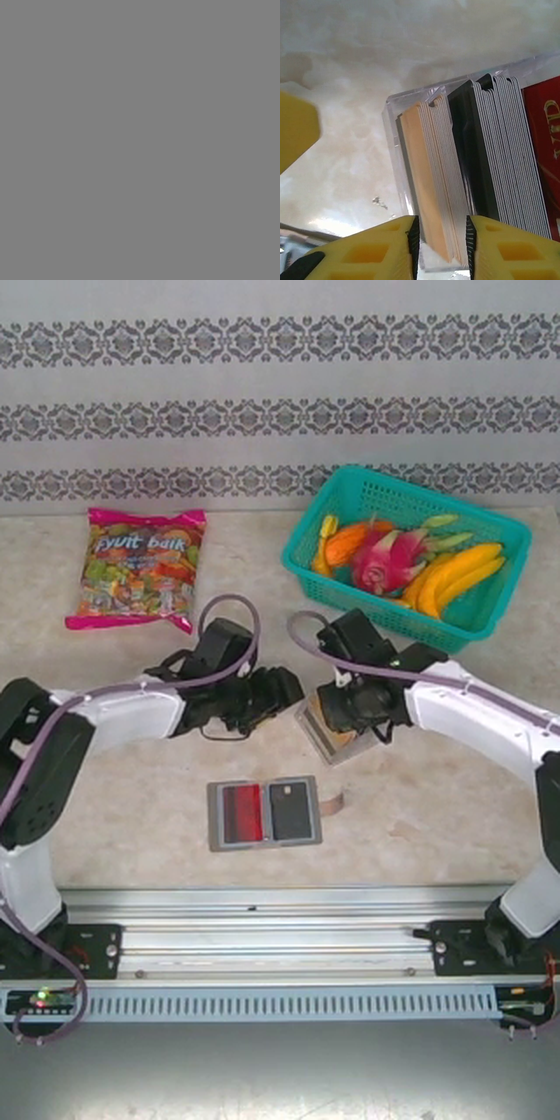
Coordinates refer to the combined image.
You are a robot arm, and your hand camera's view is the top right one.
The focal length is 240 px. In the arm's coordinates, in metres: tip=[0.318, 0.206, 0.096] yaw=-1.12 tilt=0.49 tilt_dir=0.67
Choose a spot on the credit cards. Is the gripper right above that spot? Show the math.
Credit cards: pixel (502, 165)
Spot straight below the gripper: (448, 208)
Gap right in the picture ~ 0.025 m
Gap up in the picture ~ 0.024 m
Picture right, in the arm's axes = (cos(yaw), sin(yaw)) = (cos(-1.12), sin(-1.12)) = (0.436, -0.900)
Picture up, in the arm's axes = (-sin(yaw), cos(yaw)) = (0.900, 0.436)
Move = gap right * picture right + gap up * picture up = 0.025 * (0.436, -0.900) + 0.024 * (0.900, 0.436) = (0.033, -0.012) m
New position = tip + move = (0.318, 0.206) + (0.033, -0.012) = (0.351, 0.194) m
Distance to move = sqrt(0.033**2 + (-0.012)**2) = 0.035 m
Lined up (within 0.02 m)? 0.035 >= 0.02, so no
